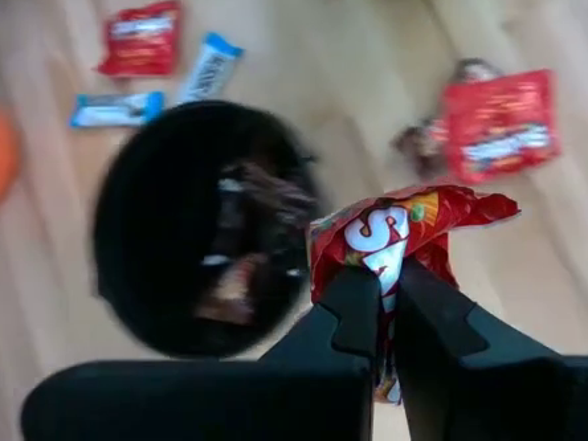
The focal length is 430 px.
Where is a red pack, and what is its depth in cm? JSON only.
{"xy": [145, 29], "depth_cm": 39.0}
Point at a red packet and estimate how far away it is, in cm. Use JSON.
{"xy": [392, 228], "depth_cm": 9.4}
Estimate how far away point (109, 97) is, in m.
0.395
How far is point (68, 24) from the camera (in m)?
0.422
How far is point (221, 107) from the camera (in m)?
0.247
